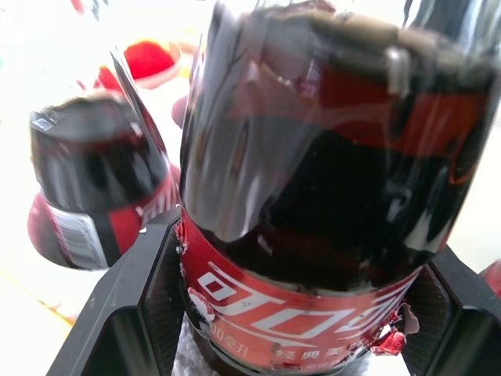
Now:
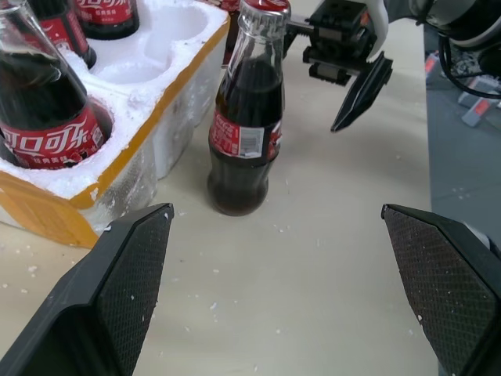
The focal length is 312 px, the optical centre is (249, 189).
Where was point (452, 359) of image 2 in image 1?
on the gripper
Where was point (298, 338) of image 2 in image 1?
out of view
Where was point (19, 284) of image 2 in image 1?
out of view
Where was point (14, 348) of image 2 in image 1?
on the gripper
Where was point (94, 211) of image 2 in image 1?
out of view
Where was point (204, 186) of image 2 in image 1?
hidden
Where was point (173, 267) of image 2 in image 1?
out of view
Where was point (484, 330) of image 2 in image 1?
on the gripper
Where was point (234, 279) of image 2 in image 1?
out of view
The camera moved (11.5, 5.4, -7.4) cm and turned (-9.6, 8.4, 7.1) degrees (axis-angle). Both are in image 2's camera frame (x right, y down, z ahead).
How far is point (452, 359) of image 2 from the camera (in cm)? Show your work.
In image 1: it moves with the camera, so can't triangulate
Depth by eye ≈ 6.8 cm
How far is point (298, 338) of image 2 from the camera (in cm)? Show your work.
In image 1: out of view, so can't triangulate
Depth by eye ≈ 22.3 cm
